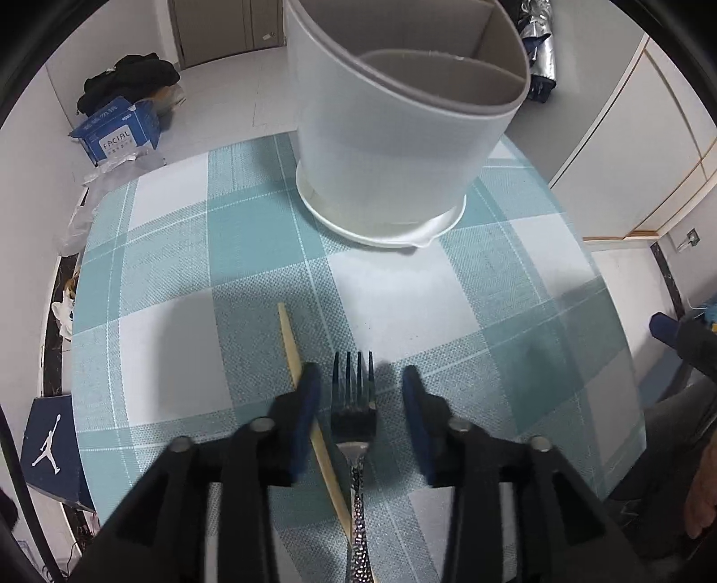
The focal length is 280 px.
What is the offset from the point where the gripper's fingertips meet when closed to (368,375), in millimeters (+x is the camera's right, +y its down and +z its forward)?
(6, 1, 9)

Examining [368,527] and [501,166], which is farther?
[501,166]

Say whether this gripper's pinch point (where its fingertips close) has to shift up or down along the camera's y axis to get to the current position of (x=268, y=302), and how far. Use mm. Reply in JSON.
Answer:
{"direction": "up", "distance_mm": 37}

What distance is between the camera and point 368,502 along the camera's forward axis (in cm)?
12.7

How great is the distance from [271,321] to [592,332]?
26.0 cm

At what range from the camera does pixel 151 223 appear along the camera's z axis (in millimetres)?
173

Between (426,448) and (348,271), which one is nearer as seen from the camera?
(426,448)

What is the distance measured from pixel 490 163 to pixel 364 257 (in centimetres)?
18.6

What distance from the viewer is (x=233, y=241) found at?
0.574 feet

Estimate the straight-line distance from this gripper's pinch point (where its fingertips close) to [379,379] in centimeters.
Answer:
2.7

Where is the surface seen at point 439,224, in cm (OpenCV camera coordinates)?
(5.7, -5.7, 18.1)

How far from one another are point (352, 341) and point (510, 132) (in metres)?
0.526

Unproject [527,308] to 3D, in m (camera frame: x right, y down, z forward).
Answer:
(0.128, 0.002, 0.181)

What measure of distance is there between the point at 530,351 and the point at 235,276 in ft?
0.688

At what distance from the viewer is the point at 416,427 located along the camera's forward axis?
0.091 metres

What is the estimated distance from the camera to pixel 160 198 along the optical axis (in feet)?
0.599

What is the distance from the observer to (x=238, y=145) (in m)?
0.209

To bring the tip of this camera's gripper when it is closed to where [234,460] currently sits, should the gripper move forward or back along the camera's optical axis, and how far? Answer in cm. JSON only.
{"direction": "back", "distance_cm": 6.9}

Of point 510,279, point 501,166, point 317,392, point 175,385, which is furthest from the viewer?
point 501,166

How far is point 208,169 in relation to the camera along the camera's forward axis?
19.7 centimetres

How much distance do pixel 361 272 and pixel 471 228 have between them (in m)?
0.099

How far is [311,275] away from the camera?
0.565 ft

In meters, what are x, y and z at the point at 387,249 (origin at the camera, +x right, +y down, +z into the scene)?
(0.020, -0.039, 0.185)

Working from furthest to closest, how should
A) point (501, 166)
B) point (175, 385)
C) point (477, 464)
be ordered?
point (501, 166)
point (175, 385)
point (477, 464)

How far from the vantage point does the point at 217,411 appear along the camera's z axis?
136 millimetres

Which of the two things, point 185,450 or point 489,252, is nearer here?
point 185,450

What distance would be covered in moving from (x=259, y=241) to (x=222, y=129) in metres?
1.068
